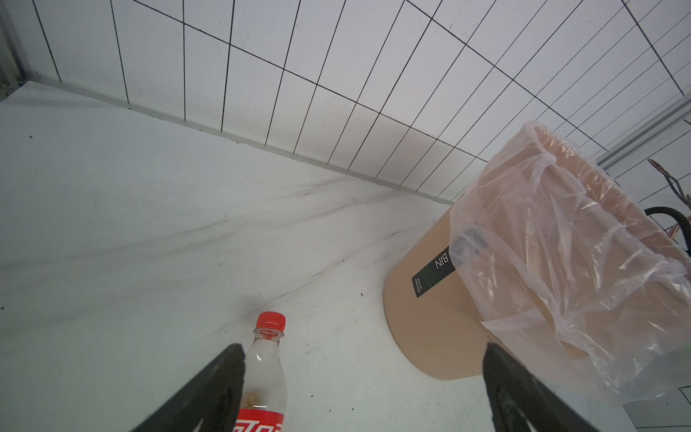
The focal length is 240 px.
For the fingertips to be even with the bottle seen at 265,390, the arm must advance 65 millimetres.
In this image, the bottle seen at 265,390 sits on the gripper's left.
